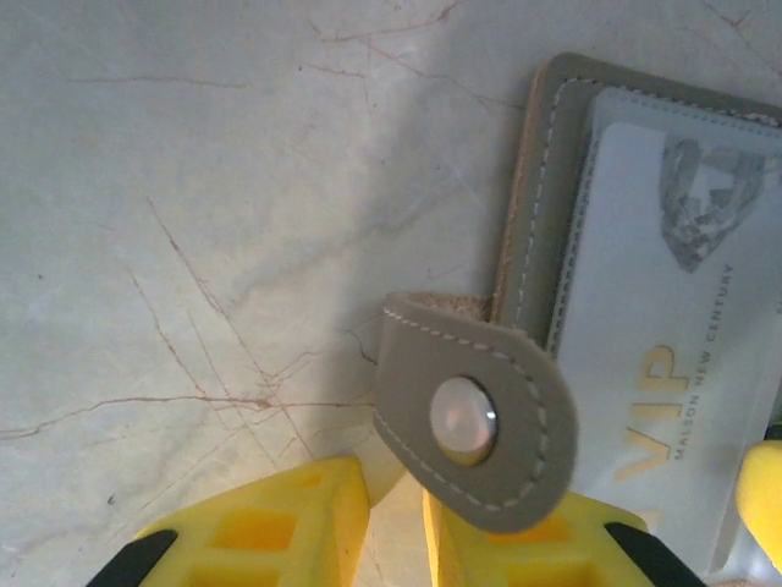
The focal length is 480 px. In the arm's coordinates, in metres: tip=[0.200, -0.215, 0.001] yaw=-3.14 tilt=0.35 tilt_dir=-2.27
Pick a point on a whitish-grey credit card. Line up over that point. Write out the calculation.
Whitish-grey credit card: at (666, 336)
Where the gripper would land: (388, 476)
Offset right in the picture: about 0.050 m
Offset up in the picture: about 0.027 m
Picture right, in the arm's axes = (cos(yaw), sin(yaw)) = (cos(-3.14), sin(-3.14)) = (-1.000, -0.002)
Picture up, in the arm's axes = (-sin(yaw), cos(yaw)) = (0.002, -1.000)
Move = offset right * picture right + offset up * picture up = 0.050 * (-1.000, -0.002) + 0.027 * (0.002, -1.000) = (-0.050, -0.027) m
Target = tip + move = (0.200, -0.215) + (-0.050, -0.027) = (0.150, -0.242) m
Distance to move = sqrt((-0.050)^2 + (-0.027)^2) = 0.057 m
Already lined up (within 0.02 m)? 0.057 >= 0.02, so no
